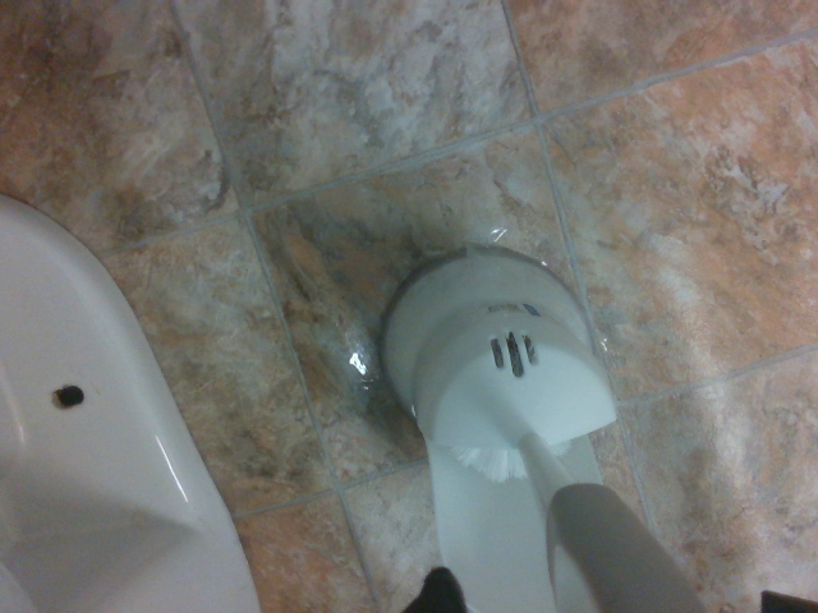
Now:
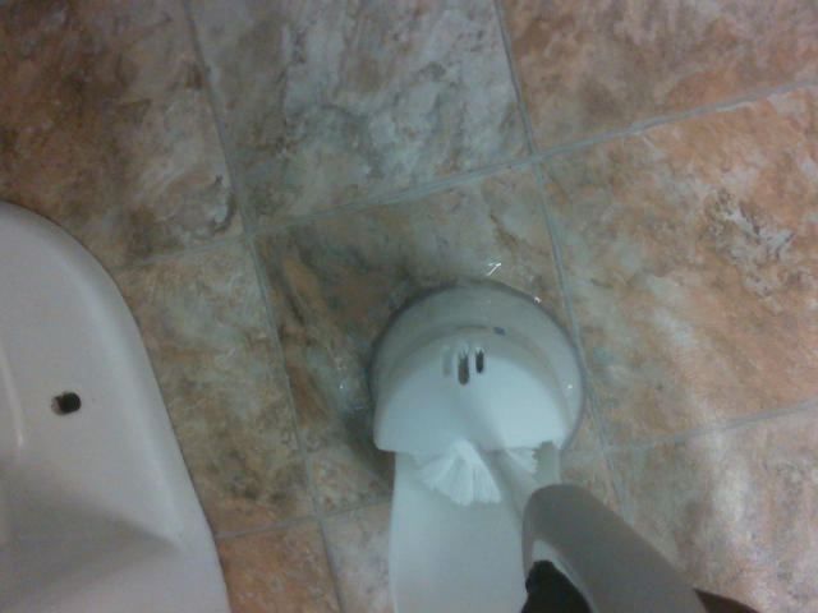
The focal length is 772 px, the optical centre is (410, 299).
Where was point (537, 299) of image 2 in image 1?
[544, 263]
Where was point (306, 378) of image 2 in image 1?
[315, 355]
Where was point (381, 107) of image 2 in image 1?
[376, 72]
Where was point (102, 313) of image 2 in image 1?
[97, 302]
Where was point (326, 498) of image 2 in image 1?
[344, 471]
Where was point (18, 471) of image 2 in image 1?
[21, 469]
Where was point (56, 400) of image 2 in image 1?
[56, 394]
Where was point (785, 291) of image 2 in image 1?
[781, 243]
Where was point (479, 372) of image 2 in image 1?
[532, 363]
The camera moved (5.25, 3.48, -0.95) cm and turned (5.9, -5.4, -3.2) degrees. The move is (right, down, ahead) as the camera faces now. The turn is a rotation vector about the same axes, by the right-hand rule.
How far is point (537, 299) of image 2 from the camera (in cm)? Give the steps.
Match in image 1: (544, 263)
Lens distortion: small
Corrected for the turn = (544, 263) rotated by (-5.9, 5.4, 3.2) degrees = (620, 352)
Disparity in x = 620 − 537 = 83 px
Pixels from centre = 620 − 410 = 210 px
Depth = (focal length × move right − pixels from centre × move ahead) ÷ disparity = (772 × 5.25 − 210 × (-0.95)) ÷ 83 = (4053 − (-199.5)) ÷ 83 = 4252.5 ÷ 83 = 51.2 cm
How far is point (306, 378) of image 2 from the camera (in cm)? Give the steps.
Match in image 1: (315, 355)
Lens distortion: small
Corrected for the turn = (315, 355) rotated by (-5.9, 5.4, 3.2) degrees = (382, 432)
Disparity in x = 382 − 306 = 76 px
Pixels from centre = 382 − 410 = -28 px
Depth = (focal length × move right − pixels from centre × move ahead) ÷ disparity = (772 × 5.25 − (-28) × (-0.95)) ÷ 76 = (4053 − 26.6) ÷ 76 = 4026.4 ÷ 76 = 53.0 cm
